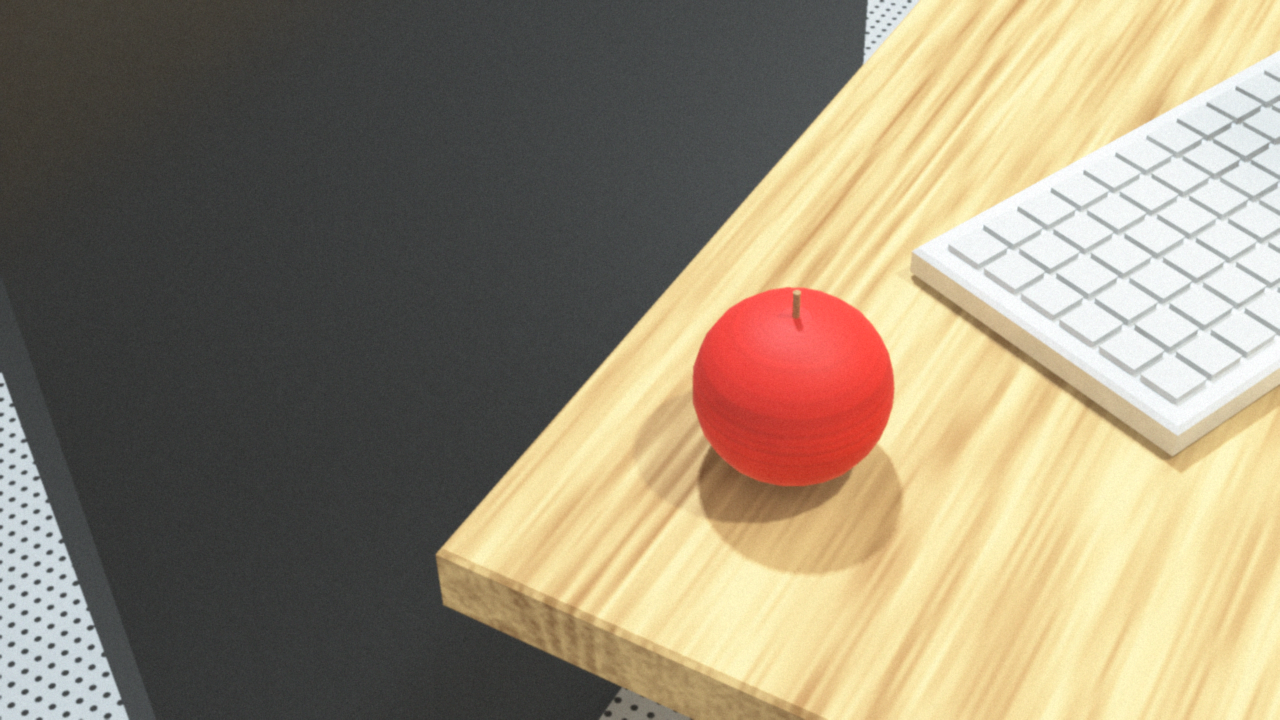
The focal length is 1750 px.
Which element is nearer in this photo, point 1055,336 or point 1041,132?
point 1055,336

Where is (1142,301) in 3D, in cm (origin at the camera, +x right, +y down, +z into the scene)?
(18.5, -2.2, 64.5)

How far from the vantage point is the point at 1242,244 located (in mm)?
668

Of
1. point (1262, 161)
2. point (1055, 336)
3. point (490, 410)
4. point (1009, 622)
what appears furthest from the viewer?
point (490, 410)

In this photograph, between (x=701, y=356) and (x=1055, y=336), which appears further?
(x=1055, y=336)

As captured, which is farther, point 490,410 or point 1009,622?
point 490,410

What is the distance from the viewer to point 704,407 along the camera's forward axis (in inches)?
22.85

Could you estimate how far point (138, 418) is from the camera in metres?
0.695

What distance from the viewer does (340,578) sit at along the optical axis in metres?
0.876

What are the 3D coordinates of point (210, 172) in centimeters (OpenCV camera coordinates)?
(-16.8, -7.3, 68.4)

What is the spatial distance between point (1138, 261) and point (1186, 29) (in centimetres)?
20.1

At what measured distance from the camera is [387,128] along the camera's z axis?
0.782 metres

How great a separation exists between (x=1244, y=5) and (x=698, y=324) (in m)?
0.344

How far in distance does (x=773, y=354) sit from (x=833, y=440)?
3.4 centimetres

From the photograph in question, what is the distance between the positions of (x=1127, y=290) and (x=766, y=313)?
0.158 meters

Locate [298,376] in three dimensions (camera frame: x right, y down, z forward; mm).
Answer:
(-153, 7, 784)

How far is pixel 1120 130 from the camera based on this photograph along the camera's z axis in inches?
29.69

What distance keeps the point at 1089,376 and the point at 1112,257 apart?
0.206ft

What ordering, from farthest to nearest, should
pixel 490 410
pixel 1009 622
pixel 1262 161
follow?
pixel 490 410 → pixel 1262 161 → pixel 1009 622

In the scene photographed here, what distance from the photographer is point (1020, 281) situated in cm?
65.5

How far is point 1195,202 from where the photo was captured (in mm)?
691

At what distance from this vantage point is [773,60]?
1151mm

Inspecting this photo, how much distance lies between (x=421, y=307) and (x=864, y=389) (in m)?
0.344
